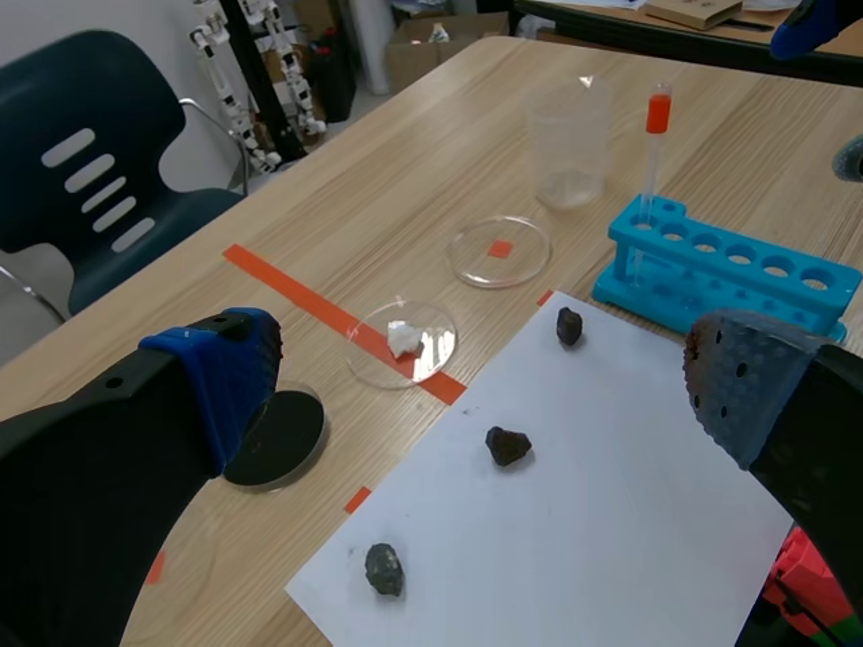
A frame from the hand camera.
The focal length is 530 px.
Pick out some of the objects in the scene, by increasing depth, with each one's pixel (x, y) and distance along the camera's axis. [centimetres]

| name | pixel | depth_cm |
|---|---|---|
| red plastic object | [798, 565] | 25.4 |
| dark rock | [383, 568] | 29.7 |
| red plastic object | [660, 107] | 31.8 |
| test tube | [658, 113] | 32.1 |
| white paper sheet | [575, 494] | 32.6 |
| clear petri dish | [177, 578] | 33.4 |
| dark rock | [506, 448] | 33.6 |
| black round disc | [289, 436] | 38.5 |
| dark rock | [569, 326] | 39.0 |
| blue test tube rack | [672, 268] | 40.8 |
| white chunk | [402, 339] | 41.7 |
| clear petri dish | [368, 357] | 42.8 |
| clear plastic beaker | [569, 123] | 43.6 |
| clear petri dish | [499, 251] | 48.2 |
| dark blue chair | [88, 120] | 100.3 |
| cardboard box | [409, 57] | 201.0 |

